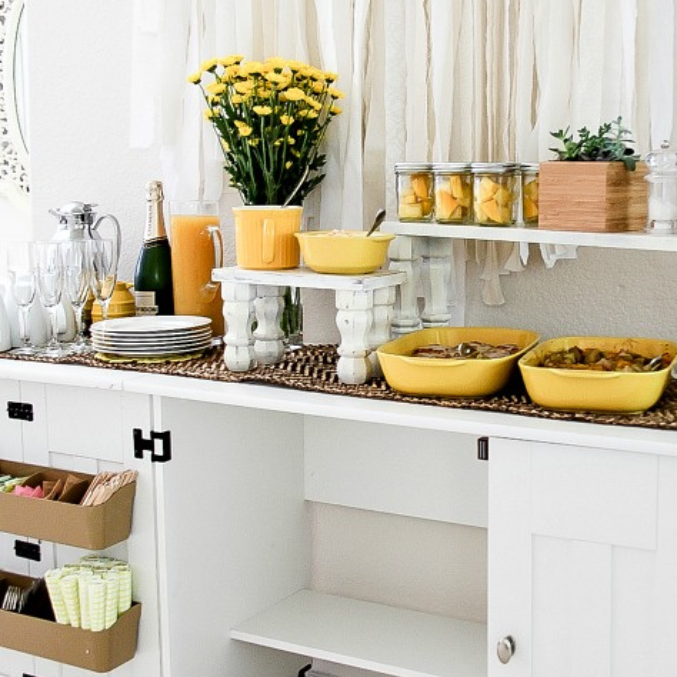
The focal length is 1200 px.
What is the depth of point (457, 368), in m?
2.17
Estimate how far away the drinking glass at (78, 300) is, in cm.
268.9
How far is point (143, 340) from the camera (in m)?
2.53
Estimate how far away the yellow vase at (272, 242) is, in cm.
238.5
